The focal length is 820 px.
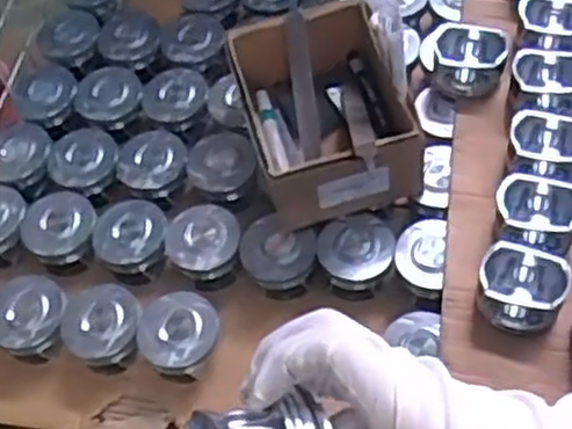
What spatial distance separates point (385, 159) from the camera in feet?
2.409

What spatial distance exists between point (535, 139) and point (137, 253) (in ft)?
1.321

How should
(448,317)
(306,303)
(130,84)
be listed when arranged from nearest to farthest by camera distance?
(448,317) → (306,303) → (130,84)

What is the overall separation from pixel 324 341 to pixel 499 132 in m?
0.557

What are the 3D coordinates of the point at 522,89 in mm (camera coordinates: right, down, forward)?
(237, -125, 809)

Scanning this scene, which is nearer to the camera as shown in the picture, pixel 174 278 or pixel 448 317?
pixel 448 317

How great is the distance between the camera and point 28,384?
79.9 centimetres

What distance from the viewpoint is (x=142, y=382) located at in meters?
0.789

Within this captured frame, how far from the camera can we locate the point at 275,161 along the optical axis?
33.04 inches

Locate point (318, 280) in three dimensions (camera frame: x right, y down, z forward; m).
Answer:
(0.032, 0.064, 0.795)

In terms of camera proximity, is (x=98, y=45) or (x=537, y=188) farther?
(x=98, y=45)

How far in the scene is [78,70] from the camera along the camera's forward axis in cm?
97.9

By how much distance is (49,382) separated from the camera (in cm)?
79.9

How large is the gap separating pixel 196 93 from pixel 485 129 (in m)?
0.313

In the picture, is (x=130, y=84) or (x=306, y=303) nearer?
(x=306, y=303)

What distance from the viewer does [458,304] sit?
2.396 ft

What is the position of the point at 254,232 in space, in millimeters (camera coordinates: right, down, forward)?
(-30, 18, 803)

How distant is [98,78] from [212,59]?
12.8 cm

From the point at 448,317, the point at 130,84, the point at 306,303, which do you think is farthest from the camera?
the point at 130,84

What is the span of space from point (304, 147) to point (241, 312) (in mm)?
175

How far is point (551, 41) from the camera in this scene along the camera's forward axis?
840mm

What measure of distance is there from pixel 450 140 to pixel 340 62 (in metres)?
0.148

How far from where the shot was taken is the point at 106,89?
924mm
